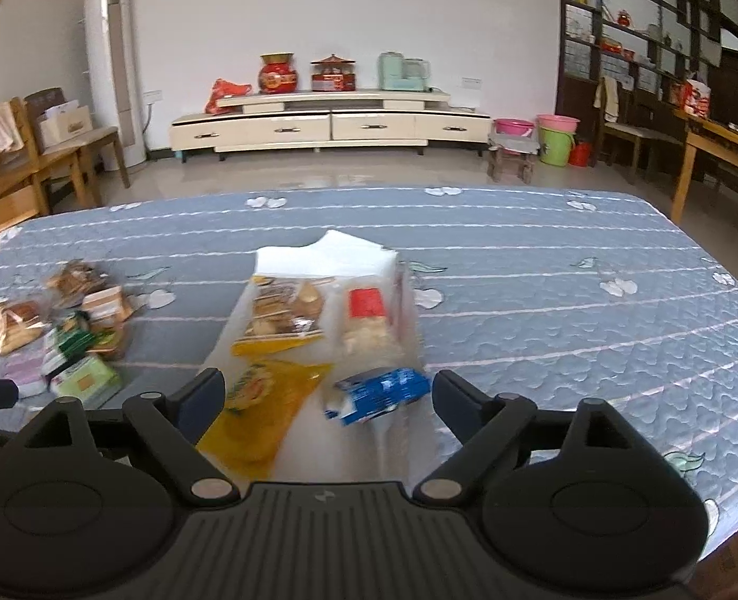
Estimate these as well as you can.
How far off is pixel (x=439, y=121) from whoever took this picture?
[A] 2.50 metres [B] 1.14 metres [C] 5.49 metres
[A]
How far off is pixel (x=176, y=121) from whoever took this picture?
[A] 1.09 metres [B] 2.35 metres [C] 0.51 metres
[B]
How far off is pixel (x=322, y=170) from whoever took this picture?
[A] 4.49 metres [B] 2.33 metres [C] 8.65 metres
[B]
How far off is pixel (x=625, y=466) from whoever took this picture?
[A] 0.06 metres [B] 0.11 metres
[A]
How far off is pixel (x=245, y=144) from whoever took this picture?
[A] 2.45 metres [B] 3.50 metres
[A]
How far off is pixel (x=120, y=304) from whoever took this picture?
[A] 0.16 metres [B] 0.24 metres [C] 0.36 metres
[C]
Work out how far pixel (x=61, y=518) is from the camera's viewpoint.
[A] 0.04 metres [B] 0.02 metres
[A]
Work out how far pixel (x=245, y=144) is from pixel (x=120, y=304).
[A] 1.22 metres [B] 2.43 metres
[B]
